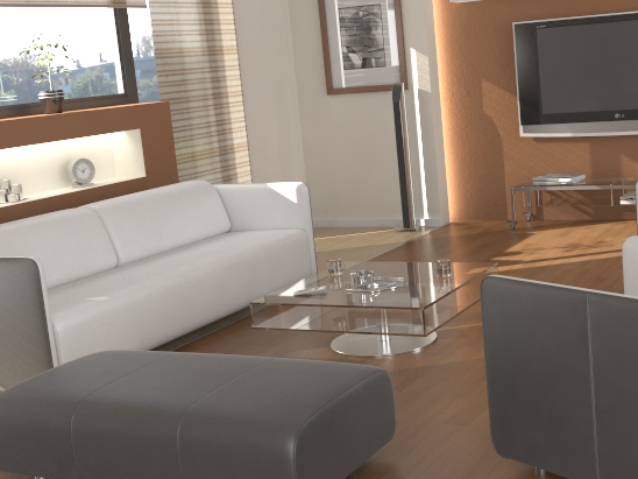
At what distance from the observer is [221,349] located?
527 cm

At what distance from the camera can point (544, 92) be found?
7779 mm

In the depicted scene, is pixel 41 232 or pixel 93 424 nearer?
pixel 93 424

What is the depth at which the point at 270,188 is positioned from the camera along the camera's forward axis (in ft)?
21.2

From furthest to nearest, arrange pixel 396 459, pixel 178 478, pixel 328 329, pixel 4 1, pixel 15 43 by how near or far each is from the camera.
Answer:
pixel 15 43 > pixel 4 1 > pixel 328 329 > pixel 396 459 > pixel 178 478

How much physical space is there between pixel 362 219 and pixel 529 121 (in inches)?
64.3

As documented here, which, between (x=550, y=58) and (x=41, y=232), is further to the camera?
(x=550, y=58)

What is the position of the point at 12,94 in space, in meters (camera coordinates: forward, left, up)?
(6.43, 1.83, 0.87)

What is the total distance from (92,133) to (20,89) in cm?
50

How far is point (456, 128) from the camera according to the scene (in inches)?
327

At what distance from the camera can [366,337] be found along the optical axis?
16.9 ft

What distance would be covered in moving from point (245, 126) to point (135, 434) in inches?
193

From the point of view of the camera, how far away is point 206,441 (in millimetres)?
3223

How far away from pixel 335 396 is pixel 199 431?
1.42ft

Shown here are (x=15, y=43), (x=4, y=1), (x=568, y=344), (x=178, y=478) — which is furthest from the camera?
(x=15, y=43)

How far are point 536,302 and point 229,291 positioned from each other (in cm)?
283

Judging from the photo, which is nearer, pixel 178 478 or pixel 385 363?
pixel 178 478

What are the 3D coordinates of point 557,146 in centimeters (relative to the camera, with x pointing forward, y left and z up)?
(790, -185, 73)

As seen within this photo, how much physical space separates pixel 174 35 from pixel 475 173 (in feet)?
8.61

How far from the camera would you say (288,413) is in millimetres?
3176

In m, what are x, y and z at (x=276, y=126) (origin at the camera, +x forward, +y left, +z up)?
(8.44, 0.34, 0.92)

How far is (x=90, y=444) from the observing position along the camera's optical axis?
3467mm

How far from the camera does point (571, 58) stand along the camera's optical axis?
7620 millimetres
